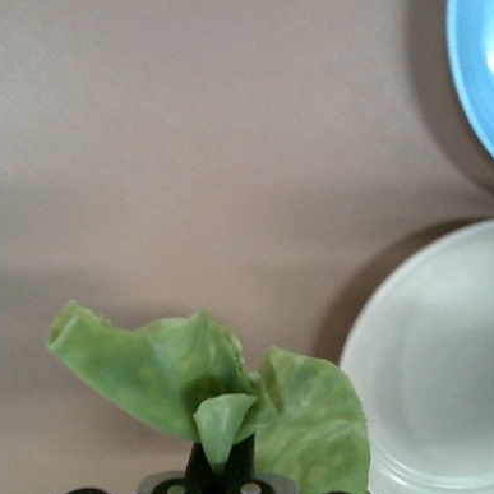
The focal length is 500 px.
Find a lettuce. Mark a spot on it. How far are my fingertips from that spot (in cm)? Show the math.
Where the fingertips would meet: pixel (225, 468), depth ≈ 16.4 cm
Lettuce: pixel (215, 404), depth ≈ 13.3 cm
Ahead = object depth - fingertip depth = 13.3 - 16.4 = -3.1 cm
Right of the fingertips ≈ -0.1 cm
Down from the fingertips ≈ -2.9 cm
Distance = √(ahead² + right² + down²) = √((-3.1)² + (-0.1)² + (-2.9)²) = 4.2 cm
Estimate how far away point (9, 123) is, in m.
0.243
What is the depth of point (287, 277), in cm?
27.8
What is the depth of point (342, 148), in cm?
26.3
